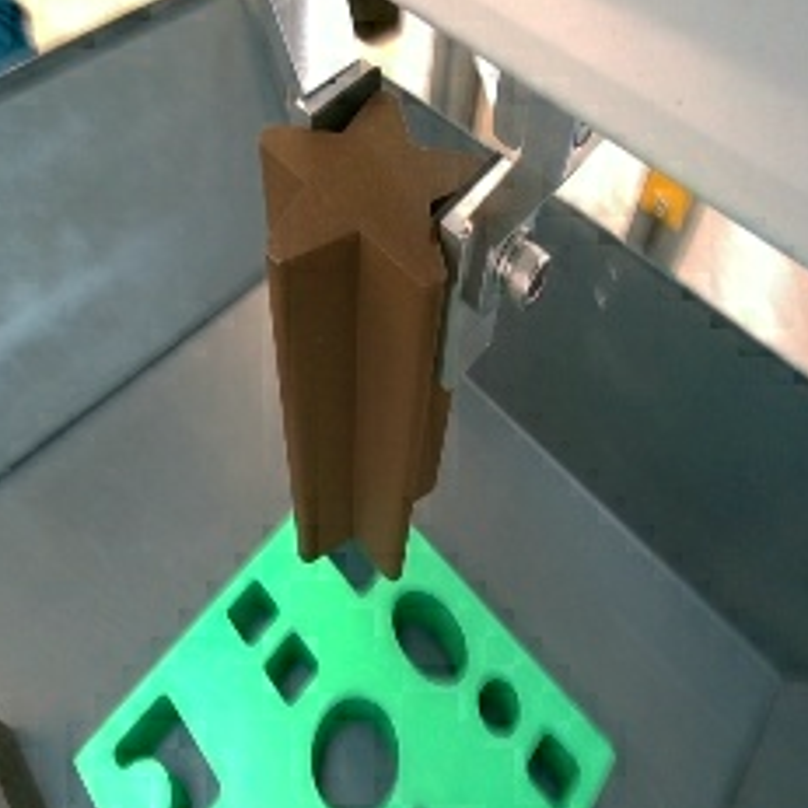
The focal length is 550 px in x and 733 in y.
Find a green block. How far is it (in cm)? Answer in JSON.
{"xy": [494, 760], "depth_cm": 32.0}
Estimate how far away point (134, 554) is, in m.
0.43
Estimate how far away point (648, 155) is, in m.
0.07
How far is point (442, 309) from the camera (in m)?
0.12
